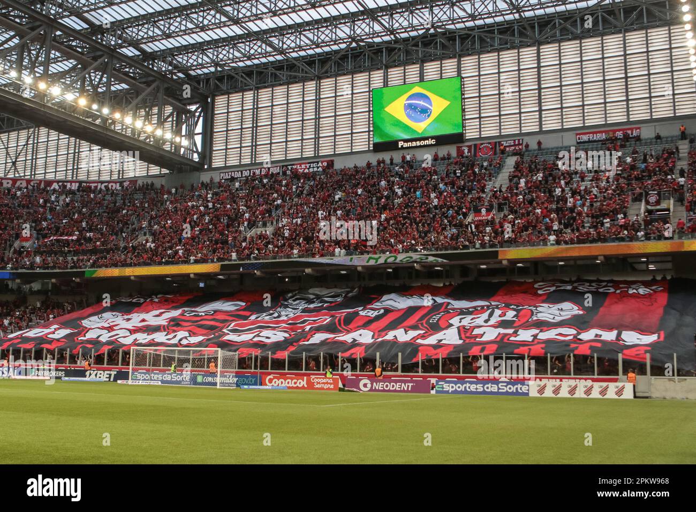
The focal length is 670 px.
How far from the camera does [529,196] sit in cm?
4762

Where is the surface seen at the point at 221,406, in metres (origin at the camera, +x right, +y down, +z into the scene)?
(-3.87, 4.61, 20.42)

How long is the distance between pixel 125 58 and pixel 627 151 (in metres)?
40.9

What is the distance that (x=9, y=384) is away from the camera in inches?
1298

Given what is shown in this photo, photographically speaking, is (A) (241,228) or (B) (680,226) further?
(A) (241,228)

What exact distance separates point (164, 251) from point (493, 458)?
1936 inches

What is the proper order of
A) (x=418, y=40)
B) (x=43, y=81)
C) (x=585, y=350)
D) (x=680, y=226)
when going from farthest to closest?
(x=418, y=40)
(x=43, y=81)
(x=680, y=226)
(x=585, y=350)

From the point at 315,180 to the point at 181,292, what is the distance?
588 inches

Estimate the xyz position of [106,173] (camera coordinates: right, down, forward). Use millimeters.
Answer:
(-24991, -8552, 68812)

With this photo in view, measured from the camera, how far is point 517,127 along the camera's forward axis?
5400 cm

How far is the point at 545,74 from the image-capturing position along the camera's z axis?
176 feet

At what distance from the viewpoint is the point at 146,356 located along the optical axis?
41344 millimetres

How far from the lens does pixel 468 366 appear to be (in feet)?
116

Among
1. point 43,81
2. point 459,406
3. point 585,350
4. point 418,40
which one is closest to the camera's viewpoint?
point 459,406

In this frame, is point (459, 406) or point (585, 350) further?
point (585, 350)

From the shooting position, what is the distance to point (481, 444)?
11930 mm

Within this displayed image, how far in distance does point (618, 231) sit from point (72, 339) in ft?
123

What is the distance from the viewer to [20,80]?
46438 millimetres

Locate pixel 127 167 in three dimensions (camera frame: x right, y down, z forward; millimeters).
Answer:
(-22853, -9169, 68875)

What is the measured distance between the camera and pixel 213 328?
152ft

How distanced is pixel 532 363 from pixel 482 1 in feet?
98.6

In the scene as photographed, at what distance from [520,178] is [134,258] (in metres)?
32.2

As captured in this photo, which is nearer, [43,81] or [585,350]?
[585,350]
